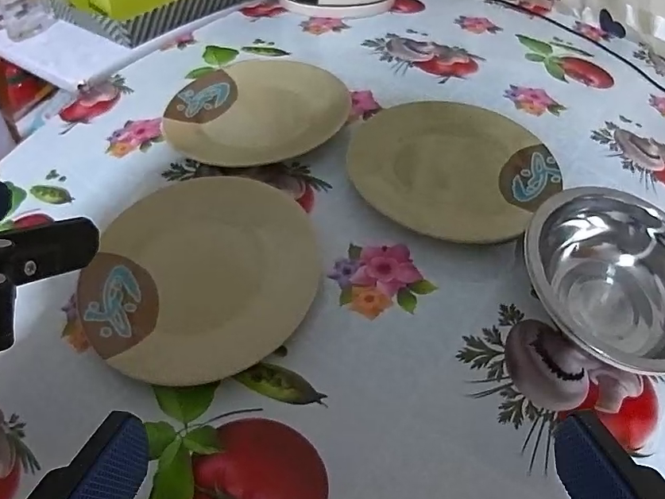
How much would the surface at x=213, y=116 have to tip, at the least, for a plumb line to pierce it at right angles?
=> 9°
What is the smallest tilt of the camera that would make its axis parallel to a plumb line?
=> 40°
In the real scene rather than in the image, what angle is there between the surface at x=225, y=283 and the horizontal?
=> 2°
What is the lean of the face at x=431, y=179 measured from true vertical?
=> 84°
